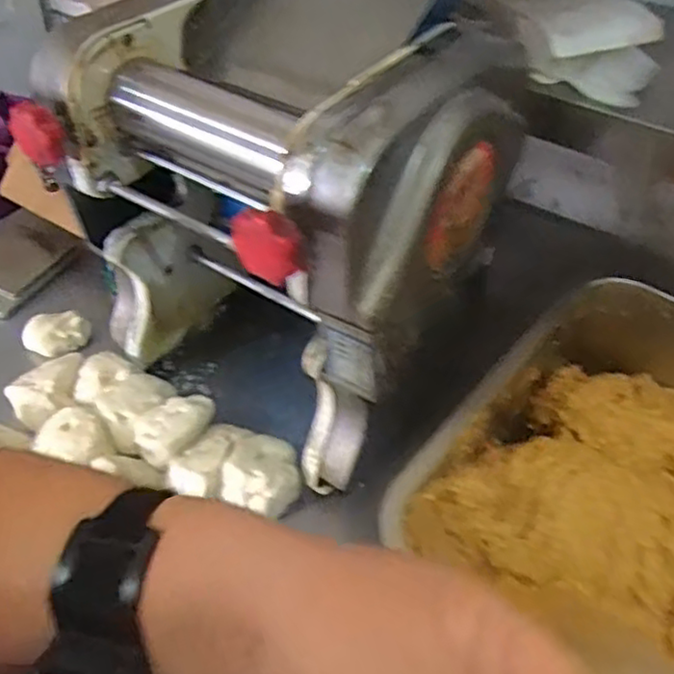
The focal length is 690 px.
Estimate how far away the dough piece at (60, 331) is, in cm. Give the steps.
Edges: (21, 339), (91, 331)
True size ≈ 7.6 cm
Apparent size = √((91 − 21)² + (339 − 331)²) = 70 px
Depth = focal length × true size / apparent size = 690 × 7.6 / 70 = 74.9 cm
